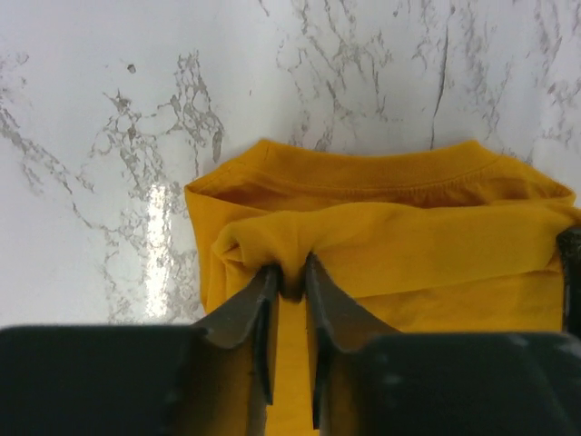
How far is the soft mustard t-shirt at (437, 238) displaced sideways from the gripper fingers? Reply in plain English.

Estimate: 0.080 meters right.

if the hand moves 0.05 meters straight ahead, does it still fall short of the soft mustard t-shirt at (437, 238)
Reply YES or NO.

NO

